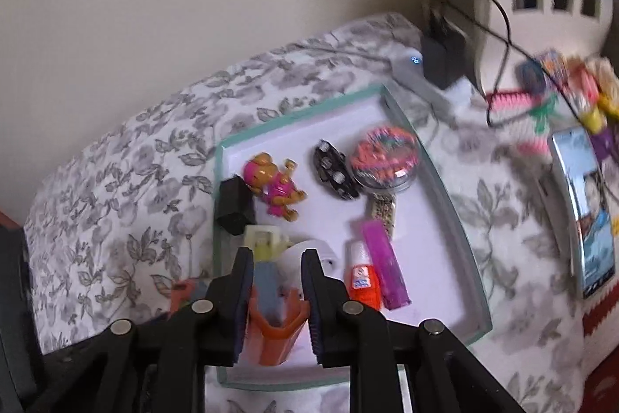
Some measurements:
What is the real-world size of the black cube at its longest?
62 millimeters.
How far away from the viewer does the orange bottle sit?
200 millimeters.
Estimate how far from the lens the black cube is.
269 millimeters.
